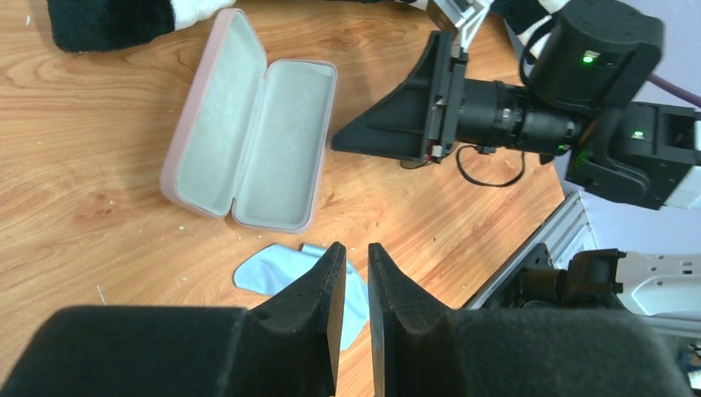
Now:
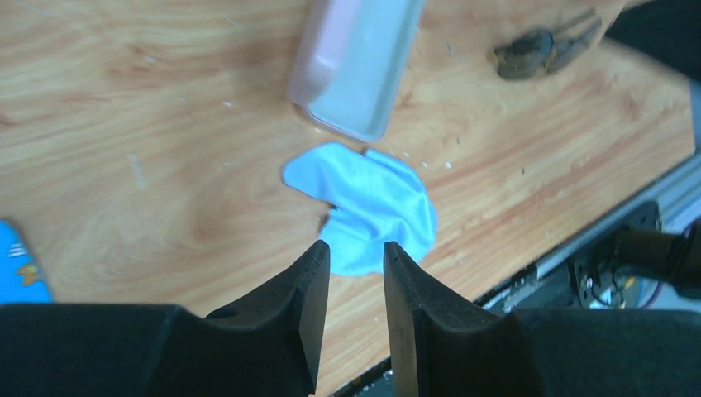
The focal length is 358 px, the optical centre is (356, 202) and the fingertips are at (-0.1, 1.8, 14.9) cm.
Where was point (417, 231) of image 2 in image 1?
[354, 307]
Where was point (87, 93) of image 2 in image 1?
[57, 239]
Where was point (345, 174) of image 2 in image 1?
[286, 269]
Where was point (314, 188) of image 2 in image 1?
[262, 285]
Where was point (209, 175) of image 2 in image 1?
[169, 291]
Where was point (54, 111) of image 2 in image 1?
[26, 260]
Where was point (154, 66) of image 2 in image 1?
[116, 207]
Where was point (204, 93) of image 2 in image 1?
[160, 222]
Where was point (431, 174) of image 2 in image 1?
[358, 256]
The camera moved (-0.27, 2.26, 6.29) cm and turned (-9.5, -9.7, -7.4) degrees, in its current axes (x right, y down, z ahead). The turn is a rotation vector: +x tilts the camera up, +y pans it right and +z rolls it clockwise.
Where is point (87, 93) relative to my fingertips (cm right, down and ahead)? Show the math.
Same point in image 1: (57, 239)
Lens distortion: small
With the camera's turn undone = (57, 239) rotated by (9.5, 9.7, 7.4) degrees = (148, 148)
Parallax in x = 148 - 87 = 61 px
Pixels from centre = 148 - 356 = -208 px
Depth = (focal length × move right - pixels from centre × move ahead) / parallax = (358 × (-0.27) - (-208) × 6.29) / 61 = (-96.66 - (-1308.32)) / 61 = 1211.66 / 61 = 19.9 cm
Right of the camera ≈ -15.2 cm
Down from the camera ≈ -6.1 cm
Offset = (right, down, depth) - fingertips = (-15.2, -6.1, 19.9) - (-0.1, 1.8, 14.9) = (-15.1, -7.9, 5.0) cm
Would closing now pinch that exact spot? no
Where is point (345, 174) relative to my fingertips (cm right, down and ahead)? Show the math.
Same point in image 1: (286, 269)
Lens distortion: small
With the camera's turn undone = (286, 269) rotated by (9.5, 9.7, 7.4) degrees = (344, 203)
Parallax in y = 203 - 174 = 29 px
Pixels from centre = 203 - 202 = 1 px
Depth = (focal length × move down - pixels from centre × move ahead) / parallax = (358 × 2.26 - 1 × 6.29) / 29 = (809.08 - 6.29) / 29 = 802.79 / 29 = 27.7 cm
Right of the camera = (x - centre x) × depth / focal length = (345 - 356) × 27.7 / 358 = -0.9 cm
Down from the camera = (y - centre y) × depth / focal length = (174 - 202) × 27.7 / 358 = -2.2 cm
Offset = (right, down, depth) - fingertips = (-0.9, -2.2, 27.7) - (-0.1, 1.8, 14.9) = (-0.8, -4.0, 12.8) cm
Would closing now pinch that exact spot? no
